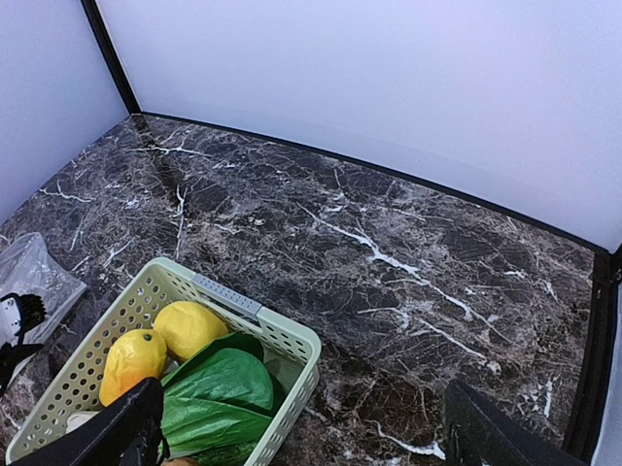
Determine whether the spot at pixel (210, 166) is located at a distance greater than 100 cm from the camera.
No.

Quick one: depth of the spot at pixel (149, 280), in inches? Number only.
13.1

